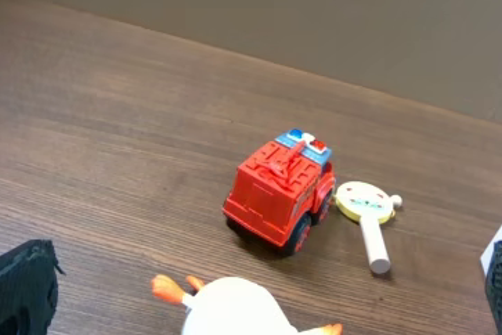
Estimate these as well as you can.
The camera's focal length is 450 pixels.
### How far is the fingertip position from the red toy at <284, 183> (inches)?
around 8.0 inches

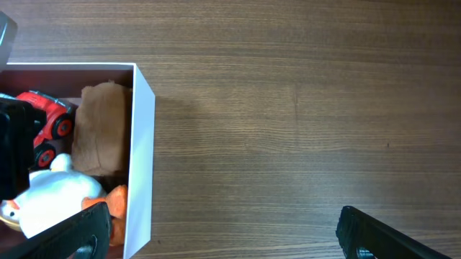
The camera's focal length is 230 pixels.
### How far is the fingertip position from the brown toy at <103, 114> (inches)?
around 7.8 inches

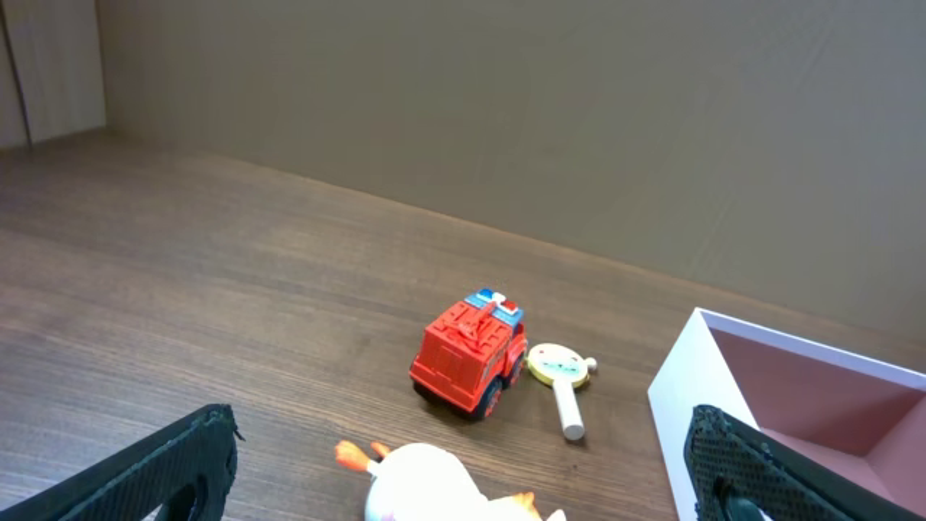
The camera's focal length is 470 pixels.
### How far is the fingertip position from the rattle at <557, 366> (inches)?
around 12.2 inches

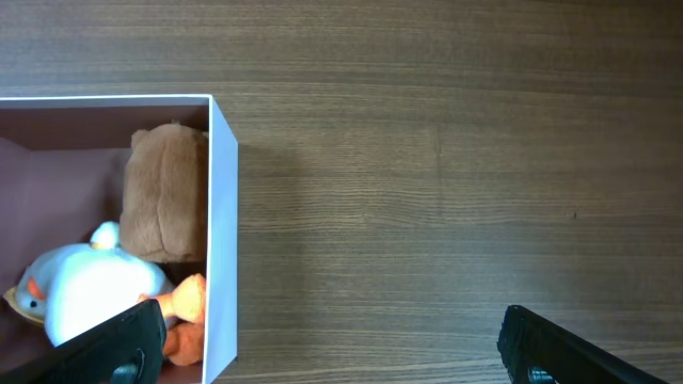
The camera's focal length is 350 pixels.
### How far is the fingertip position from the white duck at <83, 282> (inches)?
around 8.8 inches

